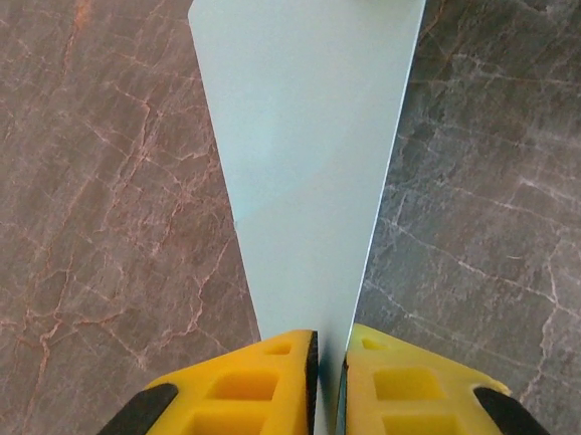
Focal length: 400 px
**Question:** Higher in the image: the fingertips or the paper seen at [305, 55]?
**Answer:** the paper seen at [305, 55]

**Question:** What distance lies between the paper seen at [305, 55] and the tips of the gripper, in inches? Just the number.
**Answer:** 3.6

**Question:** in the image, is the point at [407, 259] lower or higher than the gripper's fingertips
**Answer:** higher

